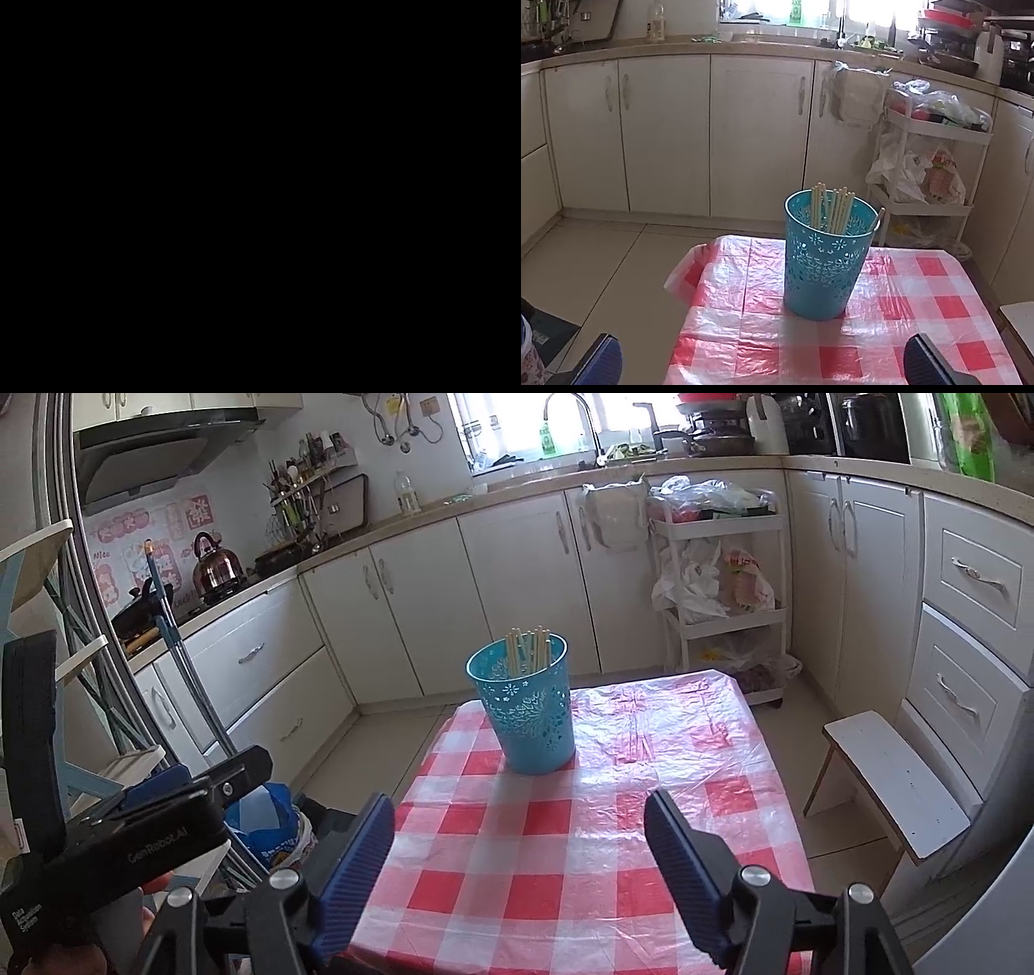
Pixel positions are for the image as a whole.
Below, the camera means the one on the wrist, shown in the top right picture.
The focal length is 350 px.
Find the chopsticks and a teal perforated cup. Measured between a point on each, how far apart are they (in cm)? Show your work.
Chopsticks: pixel (832, 208), depth: about 51.7 cm
Teal perforated cup: pixel (827, 261), depth: about 43.9 cm
Difference in the image plane: about 7.8 cm
Depth difference = 51.7 - 43.9 = 7.8 cm
Total distance = sqrt(difference in the image plane^2 + depth difference^2) = sqrt(7.8^2 + 7.8^2) = 11.0 cm
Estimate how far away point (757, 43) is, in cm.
109.2
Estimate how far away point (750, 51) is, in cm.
111.0
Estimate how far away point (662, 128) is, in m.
1.278
